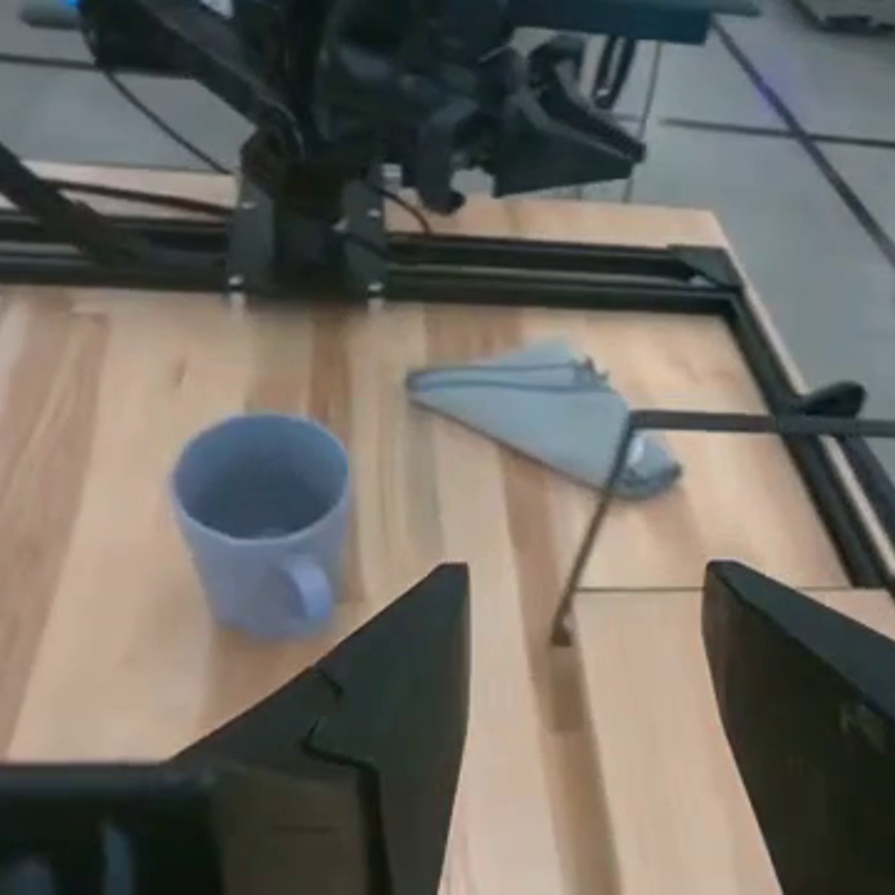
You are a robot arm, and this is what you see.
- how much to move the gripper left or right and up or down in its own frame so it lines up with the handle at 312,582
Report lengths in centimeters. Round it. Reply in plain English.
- Aligning the claw with the handle at 312,582 in the tool frame takes 11 centimeters left and 14 centimeters down.
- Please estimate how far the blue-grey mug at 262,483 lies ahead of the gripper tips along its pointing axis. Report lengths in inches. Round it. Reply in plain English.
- Projected onto the approach axis, the distance from the fingertips to the blue-grey mug at 262,483 comes to 13 inches.
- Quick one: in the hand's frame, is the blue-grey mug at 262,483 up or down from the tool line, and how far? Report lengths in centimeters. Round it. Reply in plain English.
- The gripper's vertical error to the blue-grey mug at 262,483, expressed in its own frame, is 12 centimeters down.
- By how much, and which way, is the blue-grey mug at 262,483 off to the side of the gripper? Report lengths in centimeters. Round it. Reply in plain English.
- The lateral shift required before the jaws line up with the blue-grey mug at 262,483 is 15 centimeters left.
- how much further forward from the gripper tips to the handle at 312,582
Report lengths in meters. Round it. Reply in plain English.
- In the gripper's forward direction, the gap from the tips to the handle at 312,582 measures 0.25 meters.
